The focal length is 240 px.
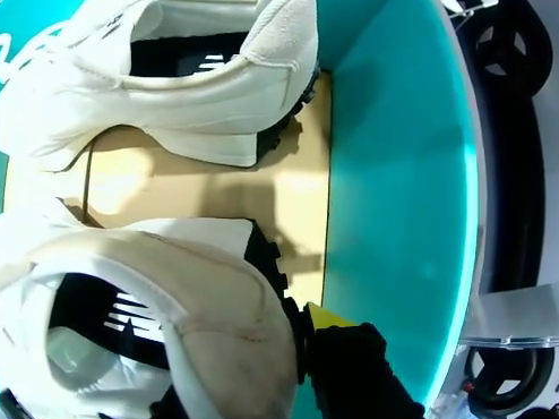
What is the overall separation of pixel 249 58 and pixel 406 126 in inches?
3.30

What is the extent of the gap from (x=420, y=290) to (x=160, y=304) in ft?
0.34

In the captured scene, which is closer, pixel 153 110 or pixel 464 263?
pixel 464 263

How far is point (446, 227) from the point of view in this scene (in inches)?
3.14

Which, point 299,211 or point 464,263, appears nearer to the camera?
point 464,263

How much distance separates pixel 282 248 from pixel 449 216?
13.4 centimetres

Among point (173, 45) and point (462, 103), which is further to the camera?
point (173, 45)

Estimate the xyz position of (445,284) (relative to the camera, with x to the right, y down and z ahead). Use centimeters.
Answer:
(6.6, 3.0, 7.6)

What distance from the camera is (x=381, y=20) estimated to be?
0.12 meters

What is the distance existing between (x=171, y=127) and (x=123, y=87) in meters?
0.04

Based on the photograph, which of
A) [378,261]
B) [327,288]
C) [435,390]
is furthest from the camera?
[327,288]

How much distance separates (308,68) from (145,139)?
140mm

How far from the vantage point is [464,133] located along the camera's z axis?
7.1 centimetres

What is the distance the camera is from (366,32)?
0.14 meters

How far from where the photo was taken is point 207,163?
181 millimetres

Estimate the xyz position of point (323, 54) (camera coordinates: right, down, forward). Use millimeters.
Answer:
(36, -138, 179)

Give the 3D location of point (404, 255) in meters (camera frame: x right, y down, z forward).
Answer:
(0.061, 0.022, 0.104)

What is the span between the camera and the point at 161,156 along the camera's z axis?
172 millimetres

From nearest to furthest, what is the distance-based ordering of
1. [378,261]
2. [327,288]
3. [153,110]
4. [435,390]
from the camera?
[435,390]
[153,110]
[378,261]
[327,288]

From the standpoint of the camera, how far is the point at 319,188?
0.20 metres

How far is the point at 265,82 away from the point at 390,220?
9.3cm

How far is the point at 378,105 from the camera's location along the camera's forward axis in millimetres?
131

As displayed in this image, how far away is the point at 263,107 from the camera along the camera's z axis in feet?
0.38
